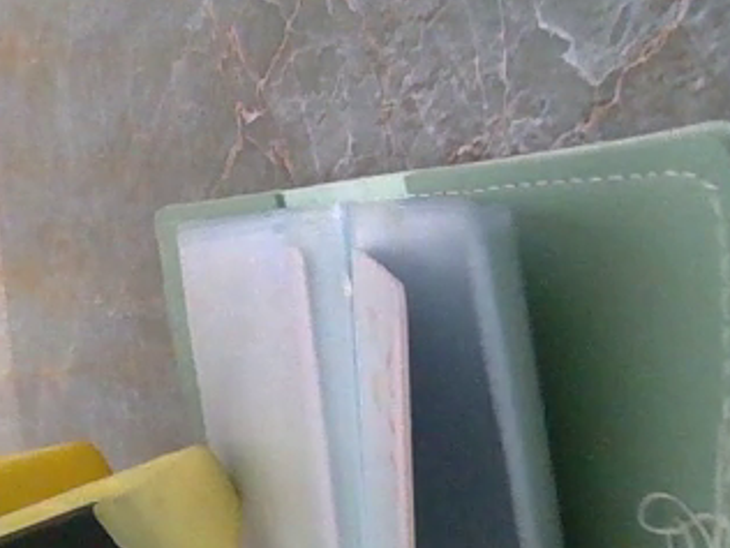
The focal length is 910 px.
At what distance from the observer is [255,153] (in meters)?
0.18

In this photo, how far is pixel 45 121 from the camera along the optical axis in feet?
1.30

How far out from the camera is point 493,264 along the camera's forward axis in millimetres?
93

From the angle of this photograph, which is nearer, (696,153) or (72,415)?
(696,153)

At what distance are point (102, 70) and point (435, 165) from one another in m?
0.20

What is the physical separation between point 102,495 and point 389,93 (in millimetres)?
84

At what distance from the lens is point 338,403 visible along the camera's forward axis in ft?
0.46

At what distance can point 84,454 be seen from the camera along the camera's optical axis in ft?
0.87

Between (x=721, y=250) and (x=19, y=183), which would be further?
(x=19, y=183)

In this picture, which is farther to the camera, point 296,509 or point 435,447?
point 296,509

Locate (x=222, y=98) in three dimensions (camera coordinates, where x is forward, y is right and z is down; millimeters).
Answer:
(196, -30, -37)

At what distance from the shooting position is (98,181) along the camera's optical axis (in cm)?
31.1

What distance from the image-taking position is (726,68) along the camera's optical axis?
0.08 meters

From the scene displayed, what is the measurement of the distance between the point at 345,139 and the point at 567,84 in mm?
54

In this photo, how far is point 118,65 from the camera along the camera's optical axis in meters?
0.27

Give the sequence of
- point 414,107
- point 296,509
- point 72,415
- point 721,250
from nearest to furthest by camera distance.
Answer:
point 721,250
point 414,107
point 296,509
point 72,415

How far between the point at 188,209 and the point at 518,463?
146mm

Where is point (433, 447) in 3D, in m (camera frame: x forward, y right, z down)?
(0.104, 0.008, 0.020)

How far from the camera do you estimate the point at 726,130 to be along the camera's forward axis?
0.08 m

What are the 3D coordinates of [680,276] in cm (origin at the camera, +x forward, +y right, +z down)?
(8.1, 2.9, 0.0)

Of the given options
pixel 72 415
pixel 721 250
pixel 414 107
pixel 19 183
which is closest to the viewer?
pixel 721 250

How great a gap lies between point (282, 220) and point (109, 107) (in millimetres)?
162
